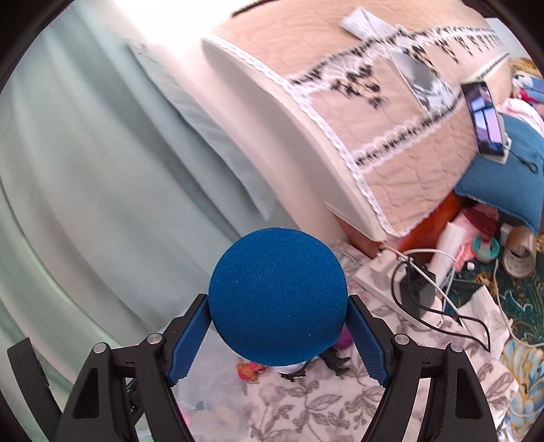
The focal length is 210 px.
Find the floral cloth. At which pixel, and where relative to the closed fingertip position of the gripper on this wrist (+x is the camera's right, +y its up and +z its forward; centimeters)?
[312, 408], offset (5.9, -23.6, 12.3)

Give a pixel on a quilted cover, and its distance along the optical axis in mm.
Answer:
(391, 112), 224 mm

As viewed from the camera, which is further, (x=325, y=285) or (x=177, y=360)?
(x=325, y=285)

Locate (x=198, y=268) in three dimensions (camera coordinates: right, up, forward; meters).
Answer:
(-0.191, -0.070, 0.487)

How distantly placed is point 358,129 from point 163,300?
0.54 metres

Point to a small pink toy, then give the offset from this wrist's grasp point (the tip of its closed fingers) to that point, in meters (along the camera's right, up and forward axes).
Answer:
(250, 370), offset (-0.053, -0.232, 0.236)

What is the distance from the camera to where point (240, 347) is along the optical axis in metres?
0.10

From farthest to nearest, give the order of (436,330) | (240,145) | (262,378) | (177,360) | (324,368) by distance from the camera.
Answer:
(240,145) > (262,378) > (324,368) > (436,330) > (177,360)

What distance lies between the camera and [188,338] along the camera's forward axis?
79 mm

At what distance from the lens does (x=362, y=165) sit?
268mm

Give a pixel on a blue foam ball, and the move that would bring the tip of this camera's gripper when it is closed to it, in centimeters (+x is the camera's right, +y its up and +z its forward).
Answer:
[278,299], offset (0.0, 0.7, -2.9)

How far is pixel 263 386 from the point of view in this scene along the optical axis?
344 mm

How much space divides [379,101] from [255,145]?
284 mm

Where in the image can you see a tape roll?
(518,255)

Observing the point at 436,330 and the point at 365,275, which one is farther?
the point at 365,275

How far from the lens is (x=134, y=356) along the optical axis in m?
0.06

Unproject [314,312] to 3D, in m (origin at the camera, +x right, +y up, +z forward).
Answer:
(0.019, -0.037, 0.100)

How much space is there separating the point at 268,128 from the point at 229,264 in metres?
0.40

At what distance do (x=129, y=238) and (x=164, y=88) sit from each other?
1.066 feet

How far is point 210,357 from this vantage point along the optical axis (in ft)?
1.67

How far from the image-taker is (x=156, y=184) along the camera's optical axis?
13.69 inches

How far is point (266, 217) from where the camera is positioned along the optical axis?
1.299 ft
